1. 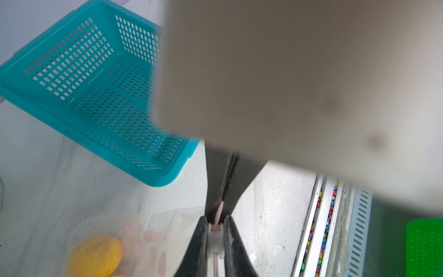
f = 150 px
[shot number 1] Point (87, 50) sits 35.8 cm from the camera.
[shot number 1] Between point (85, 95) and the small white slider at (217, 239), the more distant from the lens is point (85, 95).
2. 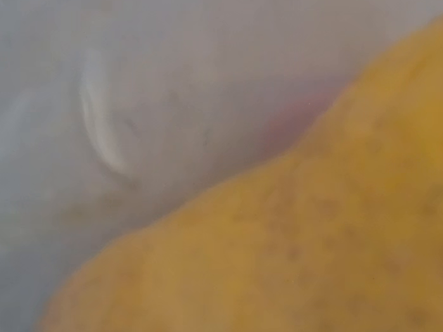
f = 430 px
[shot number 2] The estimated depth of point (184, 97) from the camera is 6.5 cm.
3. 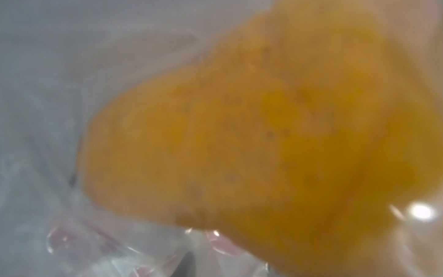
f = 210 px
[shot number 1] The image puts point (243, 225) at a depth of 32.3 cm.
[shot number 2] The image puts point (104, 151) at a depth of 6.5 cm.
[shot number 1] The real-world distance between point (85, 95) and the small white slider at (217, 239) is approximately 45.6 cm.
